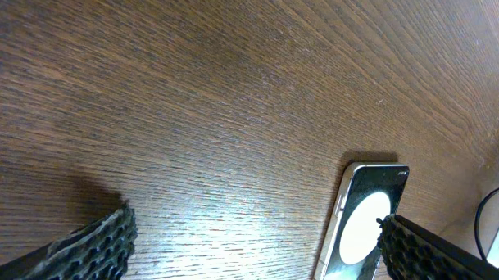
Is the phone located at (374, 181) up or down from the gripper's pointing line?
down
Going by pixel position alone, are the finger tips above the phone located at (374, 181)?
no
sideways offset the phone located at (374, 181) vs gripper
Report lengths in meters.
right: 0.075 m
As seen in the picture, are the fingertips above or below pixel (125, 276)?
above
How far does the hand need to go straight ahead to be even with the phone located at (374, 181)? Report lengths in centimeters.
~7.4 cm
